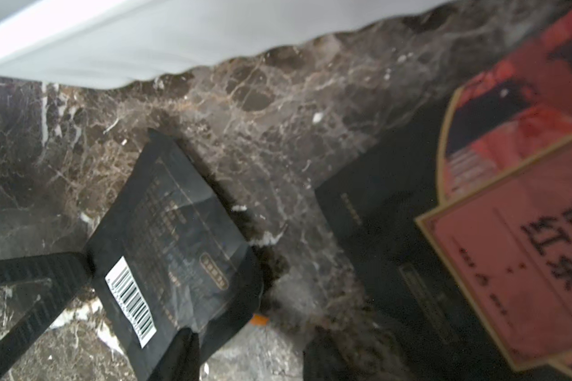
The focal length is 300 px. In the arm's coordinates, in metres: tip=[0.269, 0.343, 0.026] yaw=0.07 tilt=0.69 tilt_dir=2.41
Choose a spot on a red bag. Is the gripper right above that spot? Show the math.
Red bag: at (550, 243)
Where the gripper would land: (267, 320)
Error right in the image ≈ 0.072 m
Error up in the image ≈ 0.034 m
Image right, in the arm's axes = (cos(yaw), sin(yaw)) = (cos(0.07), sin(0.07)) = (0.998, 0.070)
Image up, in the arm's axes = (-sin(yaw), cos(yaw)) = (-0.070, 0.998)
Move = error right × image right + error up × image up = 0.072 × (0.998, 0.070) + 0.034 × (-0.070, 0.998) = (0.069, 0.039) m
Target = tip + move = (0.269, 0.343) + (0.069, 0.039) = (0.338, 0.382) m
Length of the move = √(0.069² + 0.039²) = 0.079 m
Lined up (within 0.02 m)? 0.079 ≥ 0.02, so no
